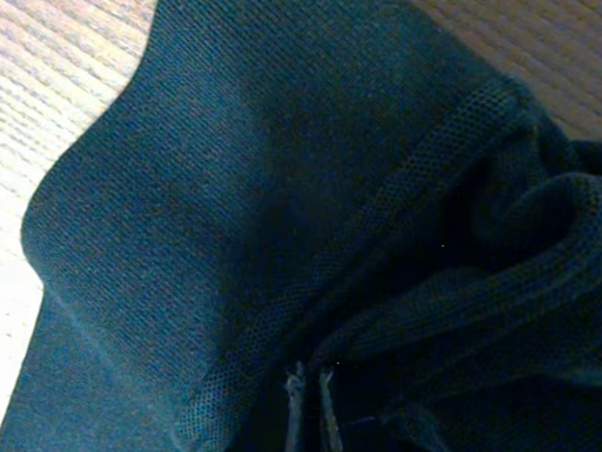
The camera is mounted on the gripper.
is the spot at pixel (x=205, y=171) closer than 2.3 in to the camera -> no
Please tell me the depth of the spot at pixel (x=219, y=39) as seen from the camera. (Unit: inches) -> 4.0 in
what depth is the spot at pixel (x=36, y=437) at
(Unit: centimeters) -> 14.5 cm
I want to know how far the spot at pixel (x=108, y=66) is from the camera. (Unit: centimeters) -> 10.9 cm
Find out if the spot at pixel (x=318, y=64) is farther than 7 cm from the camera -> yes
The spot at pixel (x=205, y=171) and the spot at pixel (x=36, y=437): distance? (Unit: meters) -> 0.108 m
